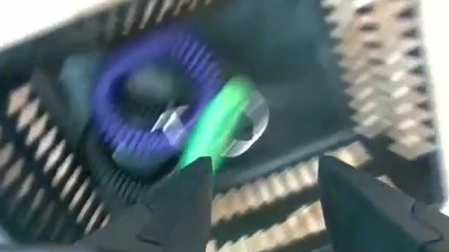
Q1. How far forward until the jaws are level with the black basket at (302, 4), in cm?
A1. 6.1 cm.

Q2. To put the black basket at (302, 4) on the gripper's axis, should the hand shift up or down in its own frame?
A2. Up.

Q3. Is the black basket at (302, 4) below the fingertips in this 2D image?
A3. No.

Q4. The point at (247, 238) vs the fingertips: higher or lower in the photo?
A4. Lower.

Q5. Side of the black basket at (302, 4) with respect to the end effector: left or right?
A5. Right.

